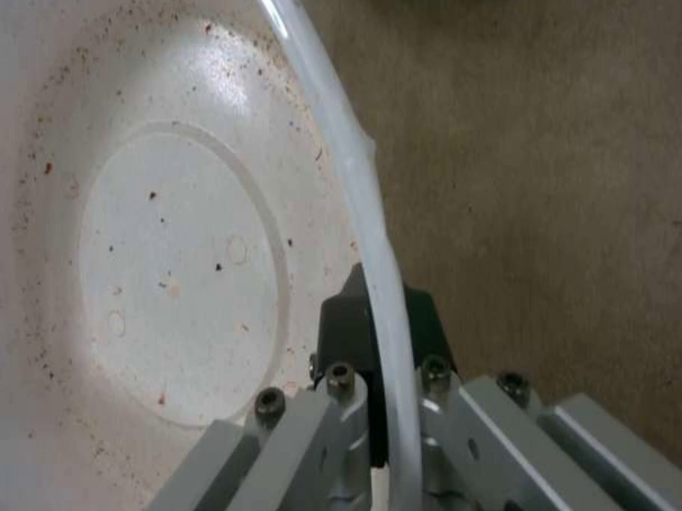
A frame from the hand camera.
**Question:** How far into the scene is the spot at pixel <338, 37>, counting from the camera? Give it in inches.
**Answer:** About 30.7 in

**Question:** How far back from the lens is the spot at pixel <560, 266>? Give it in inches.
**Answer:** About 26.4 in

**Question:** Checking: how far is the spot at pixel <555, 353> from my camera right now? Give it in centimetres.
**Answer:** About 69.6 cm

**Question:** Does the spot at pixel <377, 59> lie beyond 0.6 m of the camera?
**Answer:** Yes

